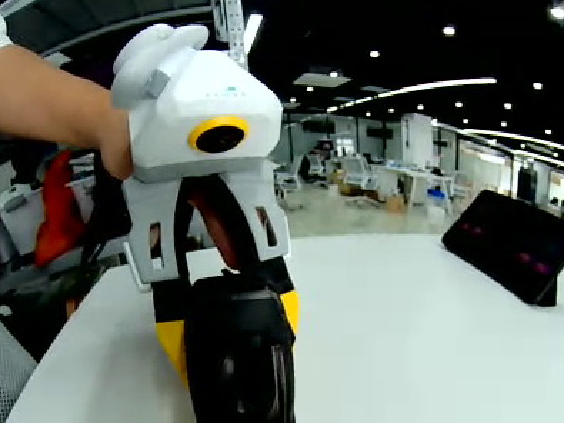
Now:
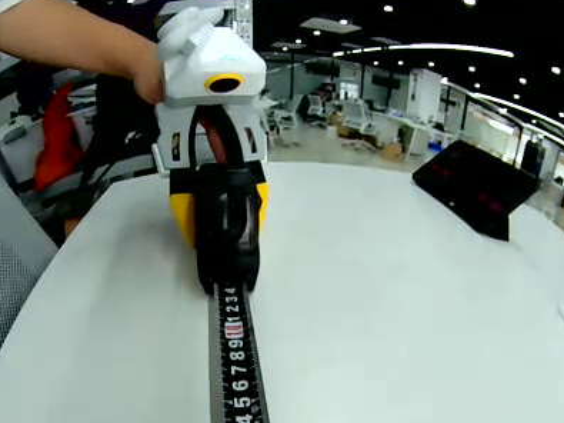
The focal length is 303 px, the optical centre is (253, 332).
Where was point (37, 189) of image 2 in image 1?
[38, 264]
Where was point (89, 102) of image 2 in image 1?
[89, 170]
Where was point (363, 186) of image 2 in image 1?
[393, 261]
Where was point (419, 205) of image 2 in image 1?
[457, 277]
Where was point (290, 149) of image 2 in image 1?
[296, 212]
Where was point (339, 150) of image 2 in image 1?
[342, 209]
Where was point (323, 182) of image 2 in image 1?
[347, 261]
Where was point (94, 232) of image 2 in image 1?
[78, 343]
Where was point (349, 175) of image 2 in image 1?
[373, 247]
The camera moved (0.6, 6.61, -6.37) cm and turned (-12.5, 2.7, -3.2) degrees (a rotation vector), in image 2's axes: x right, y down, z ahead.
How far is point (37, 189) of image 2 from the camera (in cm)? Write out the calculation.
Match in image 1: (38, 264)
Lens distortion: too large to triangulate
Depth by eye ≈ 84.8 cm
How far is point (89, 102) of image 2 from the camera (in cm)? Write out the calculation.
Match in image 1: (89, 170)
Lens distortion: too large to triangulate
Depth by eye ≈ 85.6 cm
